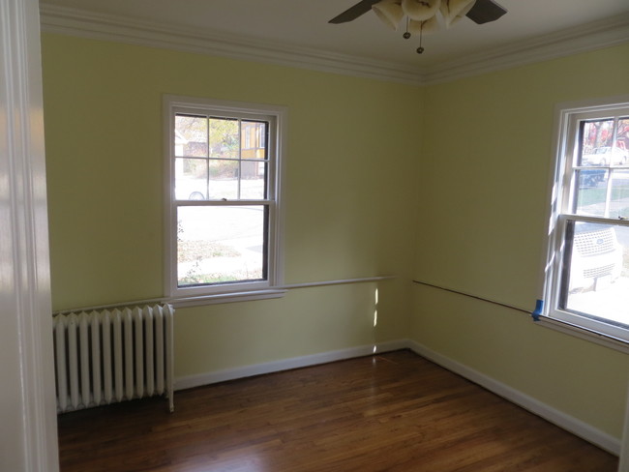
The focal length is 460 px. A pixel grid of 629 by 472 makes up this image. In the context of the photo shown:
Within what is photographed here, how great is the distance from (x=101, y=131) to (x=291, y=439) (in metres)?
2.39

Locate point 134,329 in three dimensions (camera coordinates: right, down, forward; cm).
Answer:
(-125, 64, 316)

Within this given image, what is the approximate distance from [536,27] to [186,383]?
11.5ft

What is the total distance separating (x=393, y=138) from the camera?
4176 mm

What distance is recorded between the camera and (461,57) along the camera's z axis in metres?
3.72

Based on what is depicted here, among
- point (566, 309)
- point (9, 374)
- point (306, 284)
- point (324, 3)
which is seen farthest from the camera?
point (306, 284)

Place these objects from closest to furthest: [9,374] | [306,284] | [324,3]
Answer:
[9,374] < [324,3] < [306,284]

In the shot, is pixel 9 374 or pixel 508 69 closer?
pixel 9 374

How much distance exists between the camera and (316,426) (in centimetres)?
309

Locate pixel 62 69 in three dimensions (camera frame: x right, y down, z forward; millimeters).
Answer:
(-1601, -1060, 2906)

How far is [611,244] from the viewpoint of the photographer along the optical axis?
9.82 feet

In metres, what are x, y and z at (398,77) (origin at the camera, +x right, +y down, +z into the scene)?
(0.75, -1.42, 4.09)

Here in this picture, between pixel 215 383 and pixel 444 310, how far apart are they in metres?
2.09

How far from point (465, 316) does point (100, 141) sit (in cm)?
315

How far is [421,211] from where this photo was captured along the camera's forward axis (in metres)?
4.37

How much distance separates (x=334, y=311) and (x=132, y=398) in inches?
69.4

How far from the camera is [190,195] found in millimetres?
3414

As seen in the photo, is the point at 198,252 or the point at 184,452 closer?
the point at 184,452

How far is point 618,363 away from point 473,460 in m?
1.10

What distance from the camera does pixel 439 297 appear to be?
4188 mm

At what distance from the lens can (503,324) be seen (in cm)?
358

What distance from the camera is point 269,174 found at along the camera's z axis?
3688 millimetres
